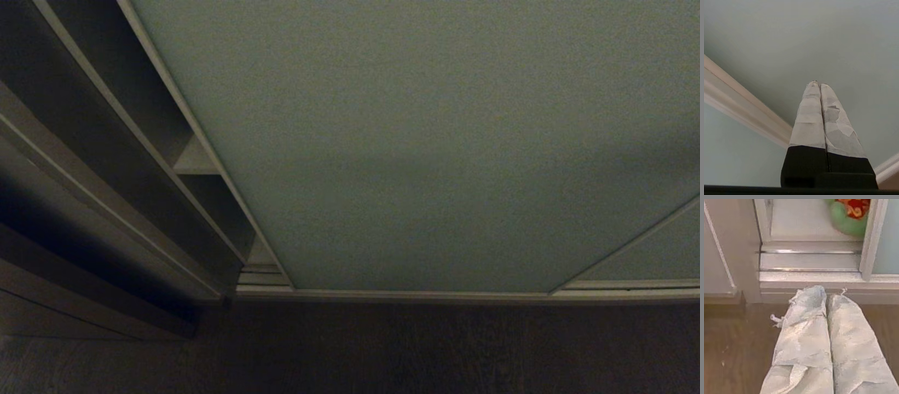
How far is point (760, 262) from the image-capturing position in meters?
0.784

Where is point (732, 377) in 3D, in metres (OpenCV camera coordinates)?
(-0.134, 0.155, 0.756)

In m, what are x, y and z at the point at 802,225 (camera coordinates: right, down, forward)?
(0.000, -0.143, 0.818)

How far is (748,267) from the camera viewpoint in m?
0.712

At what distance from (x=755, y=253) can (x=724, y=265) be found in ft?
0.230

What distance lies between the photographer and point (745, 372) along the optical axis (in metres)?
0.760

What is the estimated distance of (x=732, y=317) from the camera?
815 millimetres

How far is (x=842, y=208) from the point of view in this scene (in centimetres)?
75.5

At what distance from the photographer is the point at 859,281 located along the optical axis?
30.46 inches

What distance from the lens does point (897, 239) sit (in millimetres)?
672

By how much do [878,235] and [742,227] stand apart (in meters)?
0.218

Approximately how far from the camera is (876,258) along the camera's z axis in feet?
2.409

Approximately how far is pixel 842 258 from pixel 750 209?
0.212 meters

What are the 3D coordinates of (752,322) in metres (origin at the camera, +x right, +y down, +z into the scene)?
(-0.101, 0.053, 0.810)

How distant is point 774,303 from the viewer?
0.828 meters
